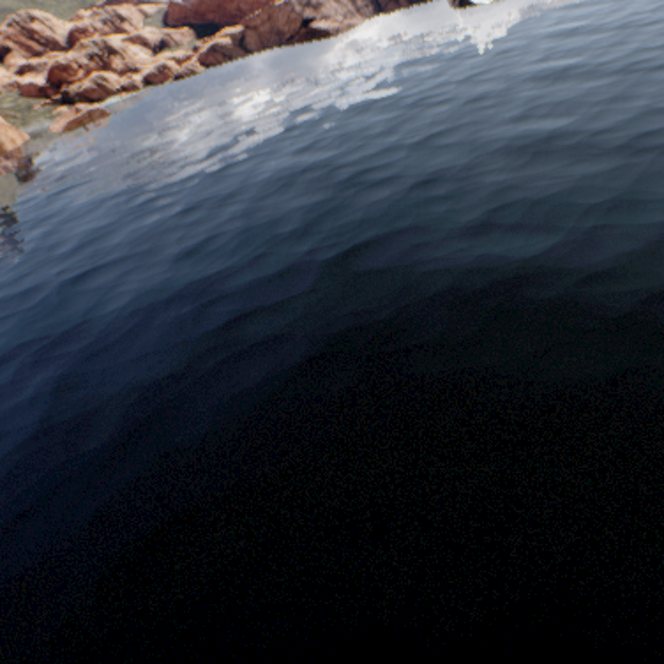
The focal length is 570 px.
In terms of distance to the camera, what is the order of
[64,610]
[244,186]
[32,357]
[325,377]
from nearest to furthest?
[64,610] < [325,377] < [32,357] < [244,186]

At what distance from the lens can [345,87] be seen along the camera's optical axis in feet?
250

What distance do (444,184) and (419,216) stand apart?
4908 millimetres

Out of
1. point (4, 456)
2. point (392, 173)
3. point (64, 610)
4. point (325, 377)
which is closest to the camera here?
point (64, 610)

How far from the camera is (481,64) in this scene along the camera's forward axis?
6739cm

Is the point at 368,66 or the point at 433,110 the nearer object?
the point at 433,110

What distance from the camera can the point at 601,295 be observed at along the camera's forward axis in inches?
908

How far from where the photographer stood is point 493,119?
48.4 meters

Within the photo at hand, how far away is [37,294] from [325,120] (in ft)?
114

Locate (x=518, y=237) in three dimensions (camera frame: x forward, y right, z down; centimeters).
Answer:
(2965, 999, -501)

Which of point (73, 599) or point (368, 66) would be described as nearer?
point (73, 599)

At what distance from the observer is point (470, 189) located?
36944 millimetres

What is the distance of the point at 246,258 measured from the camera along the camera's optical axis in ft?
123

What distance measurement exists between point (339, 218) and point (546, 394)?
2314 cm

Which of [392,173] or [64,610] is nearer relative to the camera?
[64,610]

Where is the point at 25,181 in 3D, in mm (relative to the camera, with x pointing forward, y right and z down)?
(76447, -35288, -17244)

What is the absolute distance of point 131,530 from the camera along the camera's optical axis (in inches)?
786

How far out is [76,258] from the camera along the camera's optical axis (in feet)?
153

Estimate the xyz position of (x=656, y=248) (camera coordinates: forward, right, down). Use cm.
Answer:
(2489, 1511, -397)

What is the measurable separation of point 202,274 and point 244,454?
59.6 ft

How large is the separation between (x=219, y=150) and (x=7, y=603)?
52730 mm

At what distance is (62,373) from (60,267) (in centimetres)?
1690

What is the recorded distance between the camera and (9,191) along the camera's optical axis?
241 ft
